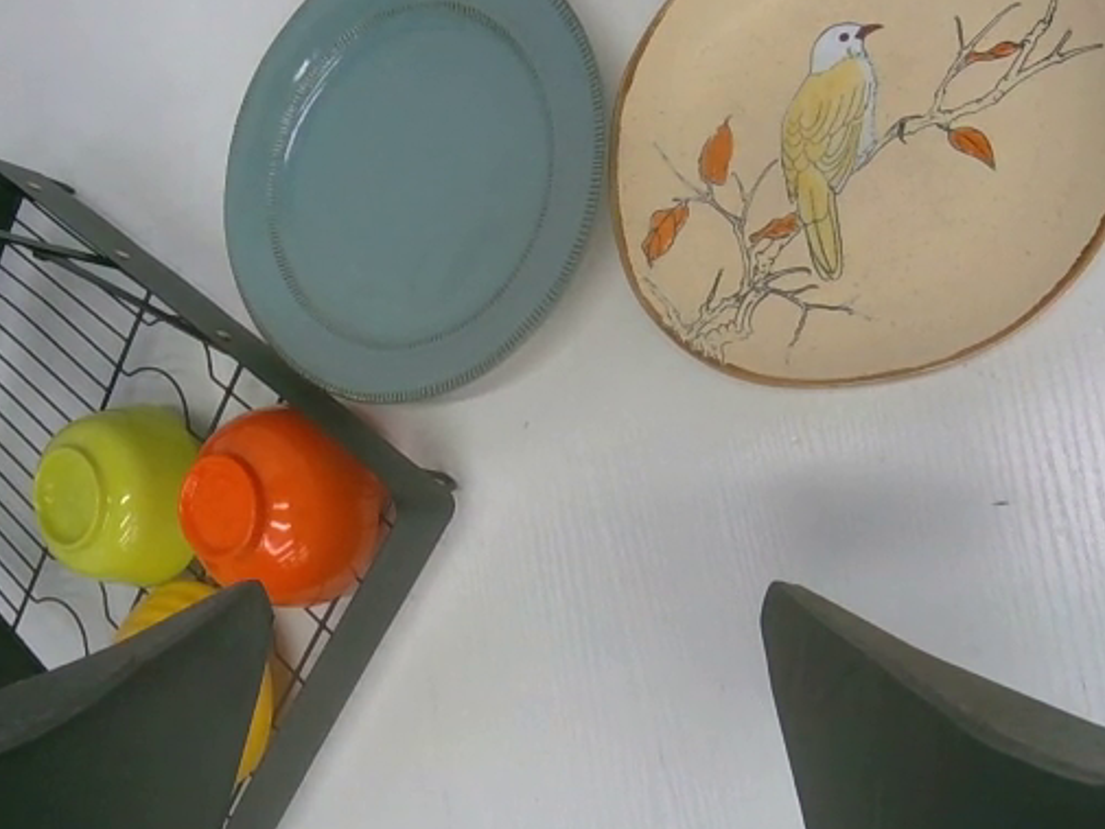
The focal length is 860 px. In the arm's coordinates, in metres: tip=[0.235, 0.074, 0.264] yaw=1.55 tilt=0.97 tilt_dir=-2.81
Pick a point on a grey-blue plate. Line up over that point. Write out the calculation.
Grey-blue plate: at (419, 156)
Going straight down, the gripper lands at: (773, 541)
Offset right in the picture ≈ -0.165 m
Offset up in the picture ≈ 0.191 m
Picture right, in the arm's axes = (cos(yaw), sin(yaw)) = (cos(1.55), sin(1.55)) = (0.021, 1.000)
Picture up, in the arm's axes = (-sin(yaw), cos(yaw)) = (-1.000, 0.021)
Move = offset right × picture right + offset up × picture up = -0.165 × (0.021, 1.000) + 0.191 × (-1.000, 0.021) = (-0.194, -0.161) m
Target = tip + move = (0.235, 0.074) + (-0.194, -0.161) = (0.041, -0.087) m
Distance to move = √((-0.194)² + (-0.161)²) = 0.252 m
Lined up before moving (within 0.02 m)? 0.252 ≥ 0.02, so no
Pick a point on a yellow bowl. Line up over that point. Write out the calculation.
Yellow bowl: at (108, 480)
Going straight down, the gripper lands at: (773, 541)
Offset right in the picture ≈ -0.344 m
Offset up in the picture ≈ 0.031 m
Picture right, in the arm's axes = (cos(yaw), sin(yaw)) = (cos(1.55), sin(1.55)) = (0.021, 1.000)
Picture up, in the arm's axes = (-sin(yaw), cos(yaw)) = (-1.000, 0.021)
Move = offset right × picture right + offset up × picture up = -0.344 × (0.021, 1.000) + 0.031 × (-1.000, 0.021) = (-0.038, -0.343) m
Target = tip + move = (0.235, 0.074) + (-0.038, -0.343) = (0.197, -0.269) m
Distance to move = √((-0.038)² + (-0.343)²) = 0.345 m
Lined up before moving (within 0.02 m)? 0.345 ≥ 0.02, so no
